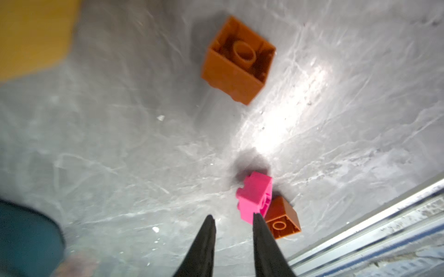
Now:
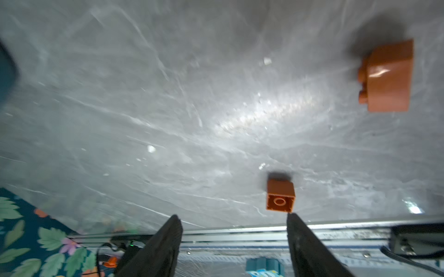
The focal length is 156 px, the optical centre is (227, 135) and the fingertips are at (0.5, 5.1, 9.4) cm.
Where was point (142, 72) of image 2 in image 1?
[104, 181]
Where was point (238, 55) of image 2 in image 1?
[141, 128]
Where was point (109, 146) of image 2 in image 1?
[132, 242]
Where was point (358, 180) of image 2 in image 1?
[351, 154]
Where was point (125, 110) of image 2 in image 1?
[118, 211]
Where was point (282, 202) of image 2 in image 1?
[282, 224]
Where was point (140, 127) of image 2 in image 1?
[136, 218]
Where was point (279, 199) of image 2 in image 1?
[276, 223]
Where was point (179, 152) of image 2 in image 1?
[174, 221]
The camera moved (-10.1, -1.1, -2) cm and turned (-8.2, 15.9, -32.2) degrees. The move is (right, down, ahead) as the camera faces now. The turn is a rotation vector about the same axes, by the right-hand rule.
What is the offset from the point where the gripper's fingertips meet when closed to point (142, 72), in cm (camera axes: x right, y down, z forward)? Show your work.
Same point in image 1: (104, 181)
Lens distortion: small
Corrected for the turn = (104, 181) rotated by (8.2, -15.9, 32.2) degrees = (11, 59)
Parallax in x = 11 - 142 = -131 px
Pixels from centre = 11 - 227 = -216 px
Depth = (focal length * move right - pixels from centre * move ahead) / parallax = (156 * (-10.1) - (-216) * (-2)) / (-131) = (-1575.6 - 432) / (-131) = -2007.6 / (-131) = 15.3 cm
Right of the camera: about -8.4 cm
Down from the camera: about -5.8 cm
From the fingertips = (right, down, depth) - fingertips = (-8.4, -5.8, 15.3) - (0.5, 5.1, 9.4) = (-8.9, -10.9, 5.9) cm
Would the fingertips close on that exact spot? no
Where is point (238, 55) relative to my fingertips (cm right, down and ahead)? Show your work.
Same point in image 1: (141, 128)
Lens distortion: small
Corrected for the turn = (141, 128) rotated by (8.2, -15.9, 32.2) degrees = (100, 31)
Parallax in x = 100 - 238 = -138 px
Pixels from centre = 100 - 227 = -127 px
Depth = (focal length * move right - pixels from centre * move ahead) / parallax = (156 * (-10.1) - (-127) * (-2)) / (-138) = (-1575.6 - 254) / (-138) = -1829.6 / (-138) = 13.3 cm
Right of the camera: about 1.0 cm
Down from the camera: about -6.3 cm
From the fingertips = (right, down, depth) - fingertips = (1.0, -6.3, 13.3) - (0.5, 5.1, 9.4) = (0.5, -11.4, 3.9) cm
Would the fingertips close on that exact spot? no
